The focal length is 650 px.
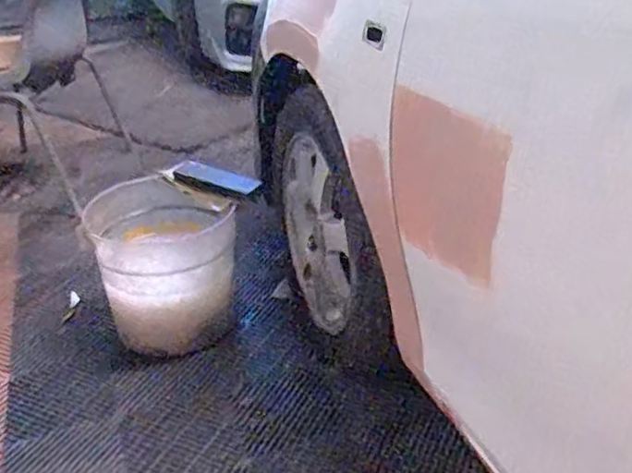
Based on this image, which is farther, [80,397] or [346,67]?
[80,397]

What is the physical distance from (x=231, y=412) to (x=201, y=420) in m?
0.06

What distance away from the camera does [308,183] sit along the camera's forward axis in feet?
4.42

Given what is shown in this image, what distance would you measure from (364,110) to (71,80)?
62.90 inches

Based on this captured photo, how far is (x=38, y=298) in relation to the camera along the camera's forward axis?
164.6 centimetres

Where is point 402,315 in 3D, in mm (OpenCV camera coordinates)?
(131, 119, 990)

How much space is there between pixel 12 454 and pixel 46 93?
1.35m

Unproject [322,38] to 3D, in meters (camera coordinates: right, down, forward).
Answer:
(0.009, -0.312, 1.031)

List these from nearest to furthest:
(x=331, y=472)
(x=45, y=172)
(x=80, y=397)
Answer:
(x=331, y=472), (x=80, y=397), (x=45, y=172)

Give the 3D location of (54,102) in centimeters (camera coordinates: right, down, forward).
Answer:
(-87.7, -45.2, 220.1)

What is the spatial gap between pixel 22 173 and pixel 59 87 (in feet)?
1.07

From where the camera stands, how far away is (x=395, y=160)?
2.828 feet

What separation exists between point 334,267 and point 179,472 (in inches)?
18.65

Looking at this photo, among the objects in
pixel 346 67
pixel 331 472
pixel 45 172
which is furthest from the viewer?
pixel 45 172

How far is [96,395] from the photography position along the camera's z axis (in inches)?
51.64

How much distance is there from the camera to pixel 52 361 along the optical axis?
4.613ft

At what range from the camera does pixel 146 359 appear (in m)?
1.38

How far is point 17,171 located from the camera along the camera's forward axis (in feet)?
7.37

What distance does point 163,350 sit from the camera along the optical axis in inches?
54.04

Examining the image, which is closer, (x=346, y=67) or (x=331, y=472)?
(x=346, y=67)

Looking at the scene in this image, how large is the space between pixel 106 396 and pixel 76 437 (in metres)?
0.10

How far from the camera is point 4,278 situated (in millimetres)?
1729

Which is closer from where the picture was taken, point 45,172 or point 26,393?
point 26,393
